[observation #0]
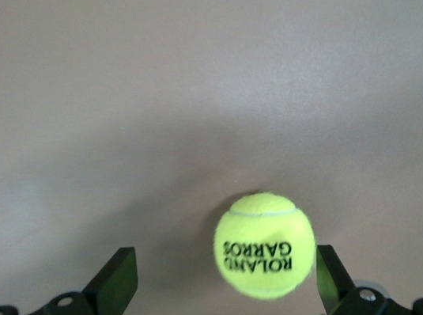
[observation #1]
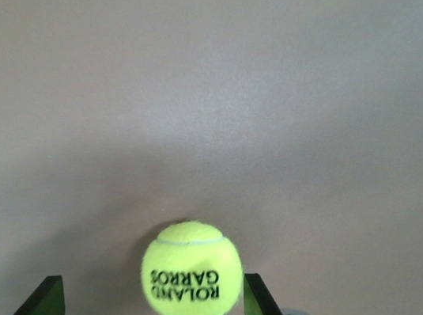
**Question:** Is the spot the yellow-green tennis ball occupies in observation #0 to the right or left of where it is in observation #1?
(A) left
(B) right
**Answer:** (B)

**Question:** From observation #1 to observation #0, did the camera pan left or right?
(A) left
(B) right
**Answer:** (A)

